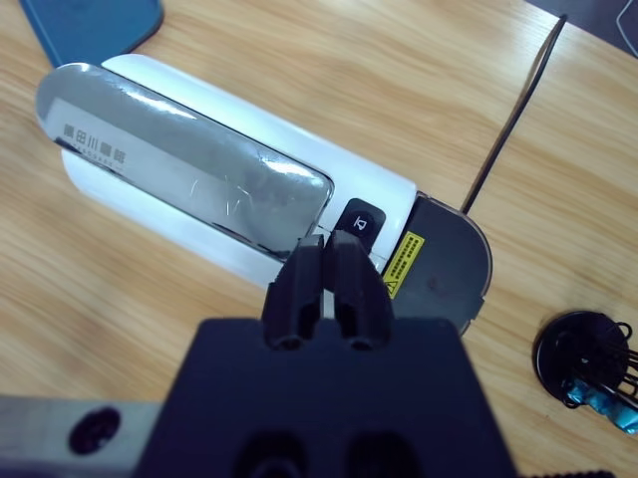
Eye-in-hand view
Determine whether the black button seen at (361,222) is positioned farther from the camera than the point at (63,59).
No
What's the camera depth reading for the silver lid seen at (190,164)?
150 millimeters
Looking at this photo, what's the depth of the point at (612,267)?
342 millimeters
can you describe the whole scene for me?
a dark gripper is hovering over a white appliance with a shiny silver cover and a yellow label, lying on a light wood surface. there's a blue object at the top left, a black cable at the upper right, and a black round-based thing with wire parts and something shiny blue at the right edge.
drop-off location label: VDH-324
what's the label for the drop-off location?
it's VDH-324
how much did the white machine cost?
i can't tell the price from a photo.
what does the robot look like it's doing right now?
the gripper seems to be reaching toward the white device on the table, maybe to press or grab part of it.
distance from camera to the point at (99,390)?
390 millimeters
